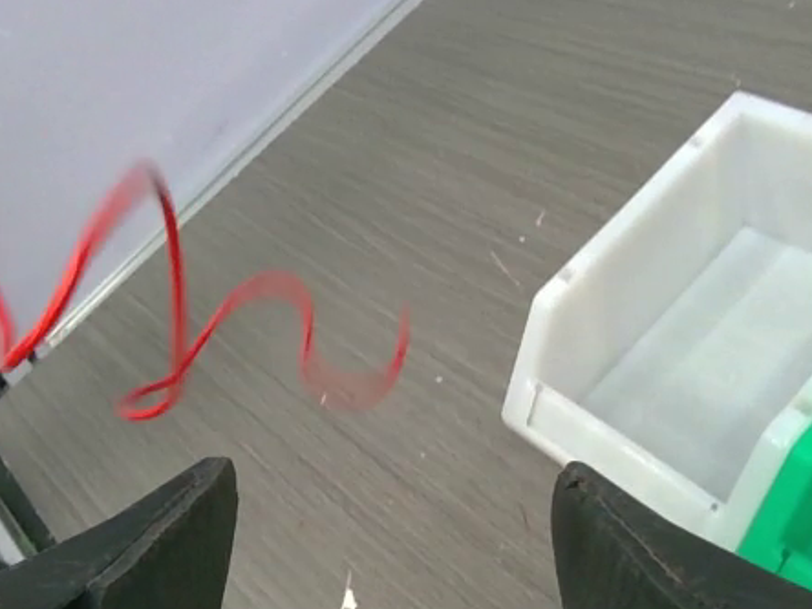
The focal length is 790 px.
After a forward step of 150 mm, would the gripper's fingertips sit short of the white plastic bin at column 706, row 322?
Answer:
Yep
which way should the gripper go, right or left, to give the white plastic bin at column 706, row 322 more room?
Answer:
Left
